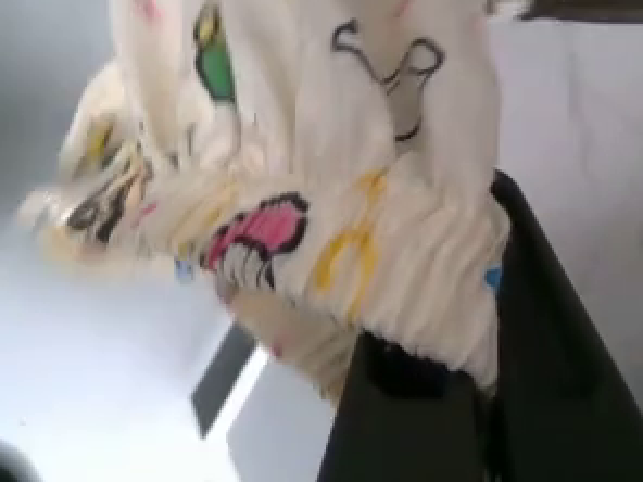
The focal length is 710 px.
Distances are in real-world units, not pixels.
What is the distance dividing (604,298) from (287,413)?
520 millimetres

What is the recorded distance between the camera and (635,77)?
0.867m

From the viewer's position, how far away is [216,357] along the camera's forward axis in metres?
0.784

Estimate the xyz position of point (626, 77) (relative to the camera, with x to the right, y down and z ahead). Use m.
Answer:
(0.395, -0.211, 0.862)

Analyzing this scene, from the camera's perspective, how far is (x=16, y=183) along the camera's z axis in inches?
26.95

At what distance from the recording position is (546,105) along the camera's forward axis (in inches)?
32.74

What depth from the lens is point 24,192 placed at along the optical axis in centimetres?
68.8

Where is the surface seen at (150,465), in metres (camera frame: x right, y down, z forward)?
(-0.183, 0.245, 0.808)

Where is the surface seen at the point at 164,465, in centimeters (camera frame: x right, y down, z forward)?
(-17.0, 24.7, 81.2)

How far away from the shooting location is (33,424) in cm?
76.1

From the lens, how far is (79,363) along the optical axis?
755 millimetres

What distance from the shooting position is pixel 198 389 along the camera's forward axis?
789 millimetres

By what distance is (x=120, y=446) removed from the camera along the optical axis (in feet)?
2.601
